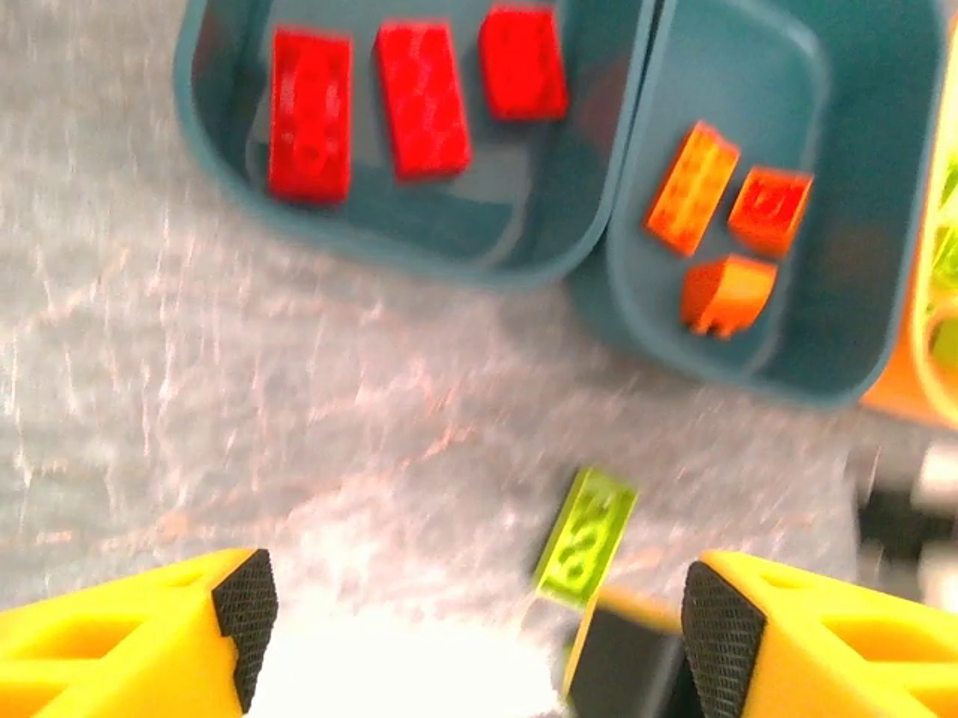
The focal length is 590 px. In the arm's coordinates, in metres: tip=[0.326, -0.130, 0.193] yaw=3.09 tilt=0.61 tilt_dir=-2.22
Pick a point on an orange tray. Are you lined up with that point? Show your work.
Orange tray: pixel (921, 392)
Where the gripper would land if lowered straight down: (337, 454)
Error right in the picture ≈ 0.281 m
Error up in the picture ≈ 0.023 m
Picture right, in the arm's axes = (cos(yaw), sin(yaw)) = (cos(3.09), sin(3.09)) = (-0.999, 0.052)
Picture up, in the arm's axes = (-sin(yaw), cos(yaw)) = (-0.052, -0.999)
Move = error right × picture right + error up × picture up = 0.281 × (-0.999, 0.052) + 0.023 × (-0.052, -0.999) = (-0.282, -0.008) m
Target = tip + move = (0.326, -0.130) + (-0.282, -0.008) = (0.044, -0.138) m
Length of the move = √((-0.282)² + (-0.008)²) = 0.282 m
Lined up (within 0.02 m)? 0.282 ≥ 0.02, so no
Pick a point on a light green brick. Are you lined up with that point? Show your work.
Light green brick: pixel (584, 536)
Where the gripper would land if lowered straight down: (337, 454)
Error right in the picture ≈ 0.119 m
Error up in the picture ≈ -0.046 m
Picture right, in the arm's axes = (cos(yaw), sin(yaw)) = (cos(3.09), sin(3.09)) = (-0.999, 0.052)
Picture up, in the arm's axes = (-sin(yaw), cos(yaw)) = (-0.052, -0.999)
Move = error right × picture right + error up × picture up = 0.119 × (-0.999, 0.052) + (-0.046) × (-0.052, -0.999) = (-0.116, 0.052) m
Target = tip + move = (0.326, -0.130) + (-0.116, 0.052) = (0.210, -0.078) m
Length of the move = √((-0.116)² + 0.052²) = 0.127 m
Lined up (within 0.02 m)? 0.127 ≥ 0.02, so no
